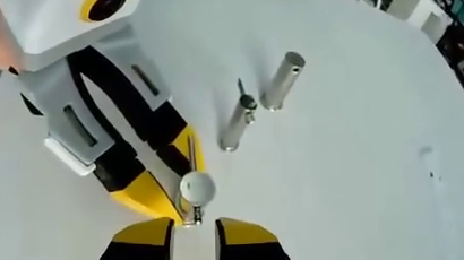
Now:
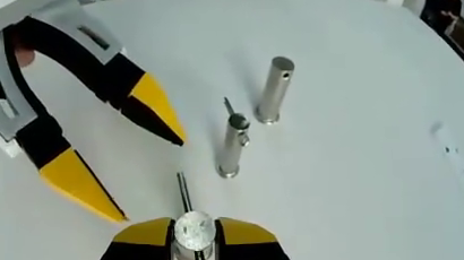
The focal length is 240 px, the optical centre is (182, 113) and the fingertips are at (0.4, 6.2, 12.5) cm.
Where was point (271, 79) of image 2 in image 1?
[281, 70]
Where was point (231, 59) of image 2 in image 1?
[247, 45]
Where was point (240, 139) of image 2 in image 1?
[246, 118]
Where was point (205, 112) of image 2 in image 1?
[214, 88]
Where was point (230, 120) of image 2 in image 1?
[241, 99]
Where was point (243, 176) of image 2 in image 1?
[241, 153]
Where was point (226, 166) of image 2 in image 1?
[227, 141]
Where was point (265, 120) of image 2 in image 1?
[269, 106]
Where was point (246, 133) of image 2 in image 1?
[252, 114]
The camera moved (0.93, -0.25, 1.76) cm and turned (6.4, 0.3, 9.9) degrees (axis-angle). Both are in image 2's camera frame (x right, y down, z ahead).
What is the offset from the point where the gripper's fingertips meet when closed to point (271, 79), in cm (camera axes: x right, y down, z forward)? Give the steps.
Same point in image 1: (281, 70)
Lens distortion: small
With the camera's turn undone = (281, 70) rotated by (-6.4, -0.3, -9.9) degrees = (271, 81)
Disparity in y = 81 − 79 = 2 px, too small to triangulate
Estimated depth ≈ 18.6 cm
Right of the camera ≈ 7.3 cm
Down from the camera ≈ -2.8 cm
Offset = (right, down, depth) − fingertips = (7.3, -2.8, 18.6) − (0.4, 6.2, 12.5) = (6.9, -9.0, 6.1) cm
Would closing now pinch that exact spot? no
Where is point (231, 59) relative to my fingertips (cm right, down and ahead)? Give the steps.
Same point in image 1: (247, 45)
Lens distortion: small
With the camera's turn undone = (247, 45) rotated by (-6.4, -0.3, -9.9) degrees = (234, 63)
Disparity in y = 63 − 59 = 4 px, too small to triangulate
Estimated depth ≈ 28.6 cm
Right of the camera ≈ 6.1 cm
Down from the camera ≈ -6.6 cm
Offset = (right, down, depth) − fingertips = (6.1, -6.6, 28.6) − (0.4, 6.2, 12.5) = (5.7, -12.8, 16.1) cm
Would closing now pinch that exact spot? no
